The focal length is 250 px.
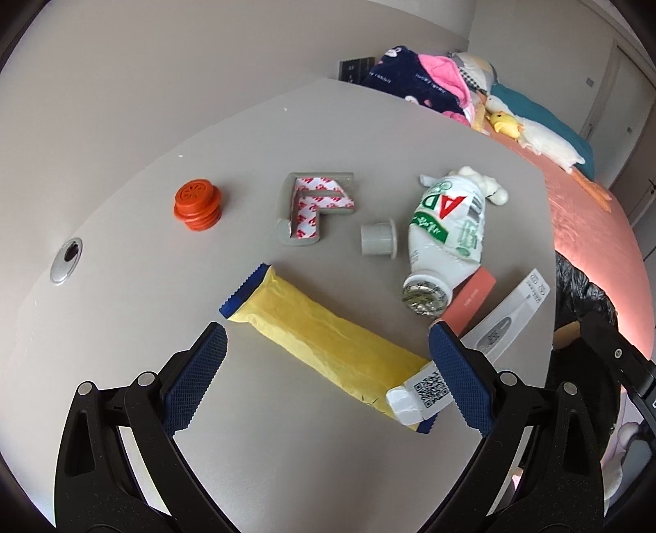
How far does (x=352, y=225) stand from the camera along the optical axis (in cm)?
21.1

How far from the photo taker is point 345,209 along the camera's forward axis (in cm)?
20.8

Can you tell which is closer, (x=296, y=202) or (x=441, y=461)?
(x=441, y=461)

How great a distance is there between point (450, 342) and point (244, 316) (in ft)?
0.368

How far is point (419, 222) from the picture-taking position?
0.176 m

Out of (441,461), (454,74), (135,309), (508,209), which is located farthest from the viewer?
(454,74)

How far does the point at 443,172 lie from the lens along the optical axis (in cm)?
26.9

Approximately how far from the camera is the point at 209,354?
0.286 ft

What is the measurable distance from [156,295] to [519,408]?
222 millimetres

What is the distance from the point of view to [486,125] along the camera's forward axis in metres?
1.072

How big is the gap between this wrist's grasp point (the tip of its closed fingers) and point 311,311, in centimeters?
1.9

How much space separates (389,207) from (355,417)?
0.177 metres

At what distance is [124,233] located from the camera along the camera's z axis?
19.3 cm

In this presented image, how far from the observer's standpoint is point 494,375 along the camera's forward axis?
0.066m

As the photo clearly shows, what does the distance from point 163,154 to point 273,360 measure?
0.306 metres

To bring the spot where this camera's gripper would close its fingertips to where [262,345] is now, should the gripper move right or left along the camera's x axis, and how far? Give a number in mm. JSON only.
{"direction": "left", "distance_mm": 42}

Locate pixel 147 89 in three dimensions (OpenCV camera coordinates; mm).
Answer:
(-216, -205, 188)

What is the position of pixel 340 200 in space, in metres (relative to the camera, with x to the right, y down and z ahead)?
(0.009, -0.051, 0.209)

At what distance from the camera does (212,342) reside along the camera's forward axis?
9.0 centimetres

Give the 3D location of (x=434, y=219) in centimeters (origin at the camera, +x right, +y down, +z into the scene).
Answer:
(8.1, -3.2, 18.0)

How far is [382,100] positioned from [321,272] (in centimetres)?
38.1

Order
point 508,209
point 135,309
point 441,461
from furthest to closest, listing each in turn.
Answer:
1. point 508,209
2. point 135,309
3. point 441,461

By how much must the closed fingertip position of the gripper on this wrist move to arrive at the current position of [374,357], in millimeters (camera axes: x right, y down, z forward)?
(26, 20, 6)

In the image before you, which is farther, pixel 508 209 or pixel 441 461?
pixel 508 209

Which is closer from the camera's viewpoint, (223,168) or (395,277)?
(395,277)

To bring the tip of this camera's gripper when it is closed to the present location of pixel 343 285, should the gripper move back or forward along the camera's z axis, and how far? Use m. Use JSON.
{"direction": "forward", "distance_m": 0.049}

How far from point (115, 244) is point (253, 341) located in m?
0.181
